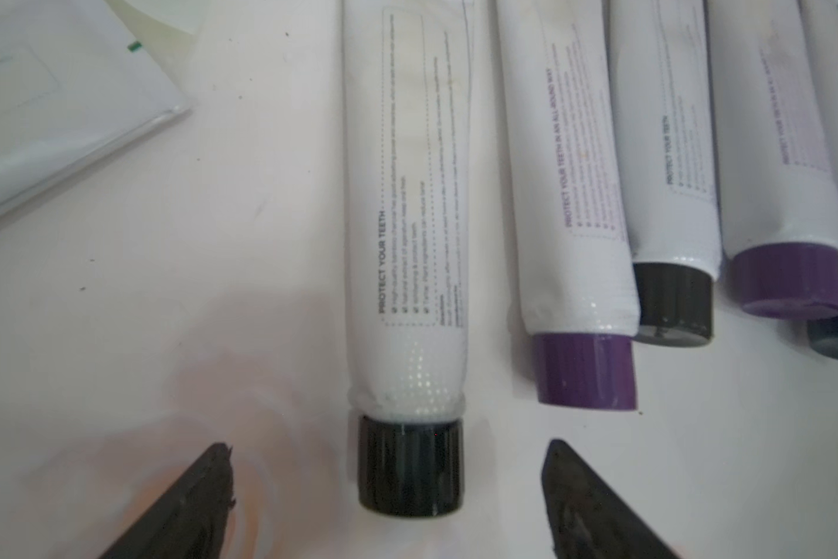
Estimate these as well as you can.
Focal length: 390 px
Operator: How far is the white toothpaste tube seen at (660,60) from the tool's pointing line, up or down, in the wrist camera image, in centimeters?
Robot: up: 7.9
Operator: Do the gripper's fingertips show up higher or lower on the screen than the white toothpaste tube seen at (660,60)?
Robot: lower
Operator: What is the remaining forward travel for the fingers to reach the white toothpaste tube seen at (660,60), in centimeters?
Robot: 10.0
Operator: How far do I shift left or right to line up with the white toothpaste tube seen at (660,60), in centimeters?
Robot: right: 10.0
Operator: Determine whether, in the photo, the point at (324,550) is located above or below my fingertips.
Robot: below
